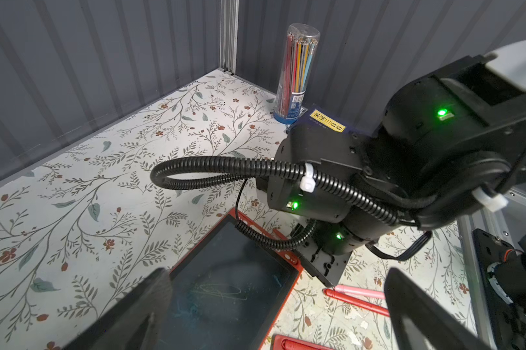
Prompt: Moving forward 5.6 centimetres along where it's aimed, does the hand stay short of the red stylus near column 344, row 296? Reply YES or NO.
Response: YES

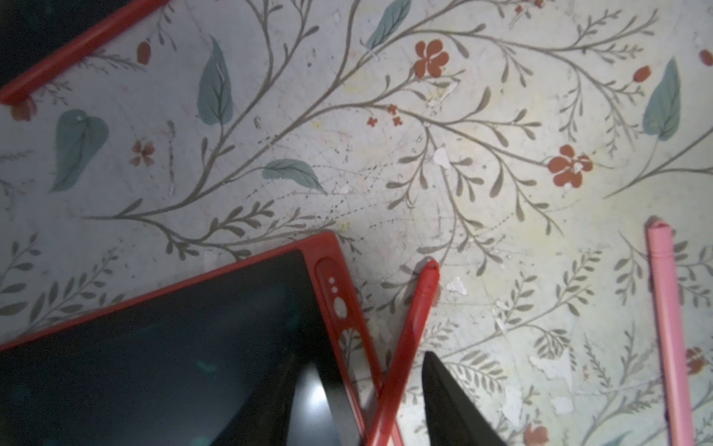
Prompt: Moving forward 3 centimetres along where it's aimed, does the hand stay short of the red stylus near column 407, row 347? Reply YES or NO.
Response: NO

